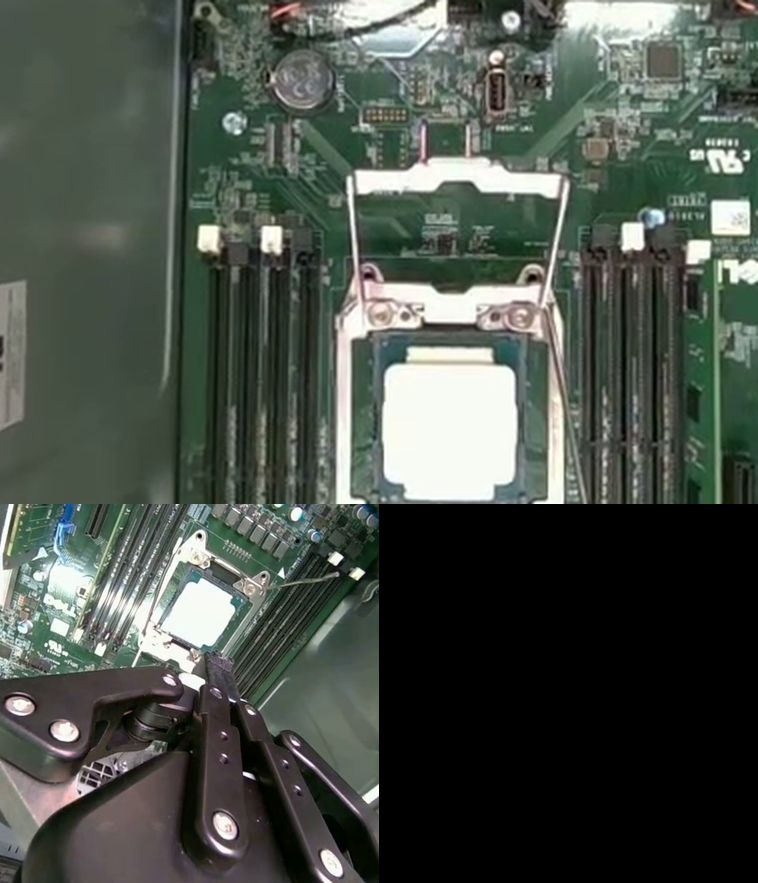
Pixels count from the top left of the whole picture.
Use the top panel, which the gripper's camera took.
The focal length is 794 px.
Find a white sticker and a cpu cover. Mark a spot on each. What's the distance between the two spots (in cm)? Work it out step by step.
White sticker: at (4, 360), depth: about 16.2 cm
Cpu cover: at (398, 179), depth: about 26.6 cm
Offset in the image plane: about 8.9 cm
Depth offset = 26.6 - 16.2 = 10.4 cm
Straight-line distance = sqrt(offset in the image plane^2 + depth offset^2) = sqrt(8.9^2 + 10.4^2) = 13.7 cm
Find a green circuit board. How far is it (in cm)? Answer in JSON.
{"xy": [616, 116], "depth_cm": 26.9}
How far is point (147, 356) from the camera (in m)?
0.244
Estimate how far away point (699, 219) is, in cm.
26.6
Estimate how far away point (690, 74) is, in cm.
26.9
